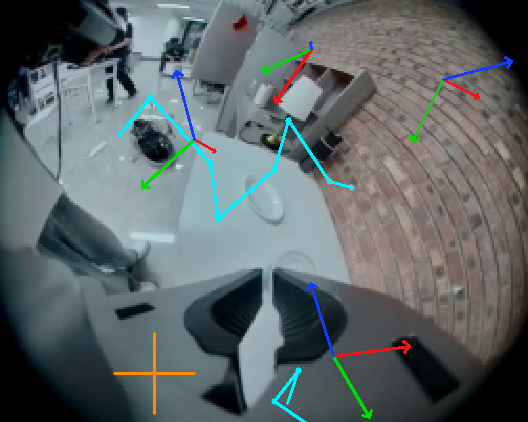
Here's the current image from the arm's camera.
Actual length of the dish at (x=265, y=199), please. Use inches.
7.0

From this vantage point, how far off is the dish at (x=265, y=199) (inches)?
15.8

